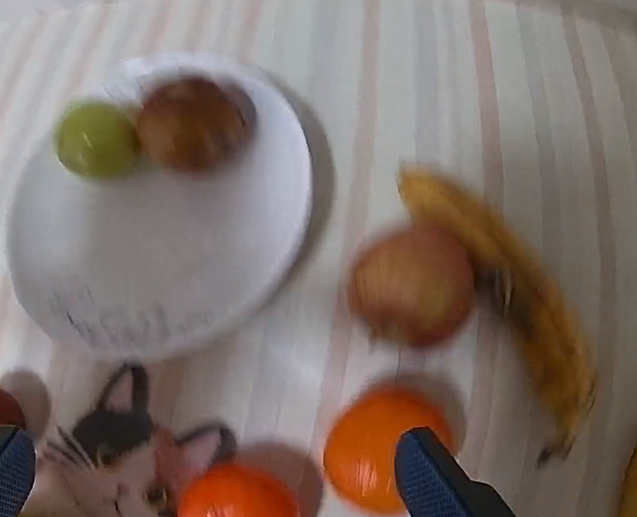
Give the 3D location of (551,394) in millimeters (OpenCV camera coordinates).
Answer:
(125, 67, 229)

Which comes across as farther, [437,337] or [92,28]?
[92,28]

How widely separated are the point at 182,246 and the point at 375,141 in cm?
14.0

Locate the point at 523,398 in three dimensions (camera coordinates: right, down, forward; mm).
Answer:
(120, 75, 254)

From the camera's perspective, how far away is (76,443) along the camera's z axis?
0.263m

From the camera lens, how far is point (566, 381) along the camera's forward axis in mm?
224

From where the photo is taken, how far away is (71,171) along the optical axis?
284 mm

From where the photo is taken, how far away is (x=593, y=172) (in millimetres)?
293

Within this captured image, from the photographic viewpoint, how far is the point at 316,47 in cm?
34.1

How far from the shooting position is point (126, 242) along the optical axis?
0.298 meters

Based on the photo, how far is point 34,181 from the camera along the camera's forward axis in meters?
0.298

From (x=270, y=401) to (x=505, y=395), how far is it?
0.135m

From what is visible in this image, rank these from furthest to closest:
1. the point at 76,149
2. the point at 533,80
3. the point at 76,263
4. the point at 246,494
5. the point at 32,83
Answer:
the point at 32,83
the point at 533,80
the point at 76,263
the point at 76,149
the point at 246,494

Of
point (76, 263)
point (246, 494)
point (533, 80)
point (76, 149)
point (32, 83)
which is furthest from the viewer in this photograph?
point (32, 83)

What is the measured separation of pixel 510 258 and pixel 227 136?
0.170 meters

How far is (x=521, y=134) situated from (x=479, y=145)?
3.5 centimetres

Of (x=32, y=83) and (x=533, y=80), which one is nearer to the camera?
(x=533, y=80)

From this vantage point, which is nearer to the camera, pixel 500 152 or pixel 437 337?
pixel 437 337

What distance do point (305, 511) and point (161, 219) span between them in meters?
0.199

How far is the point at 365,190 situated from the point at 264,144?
69 mm

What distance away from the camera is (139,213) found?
30.4cm

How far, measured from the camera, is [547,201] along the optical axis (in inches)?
11.39

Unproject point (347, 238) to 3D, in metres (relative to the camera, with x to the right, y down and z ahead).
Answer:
(0.018, -0.012, 0.292)
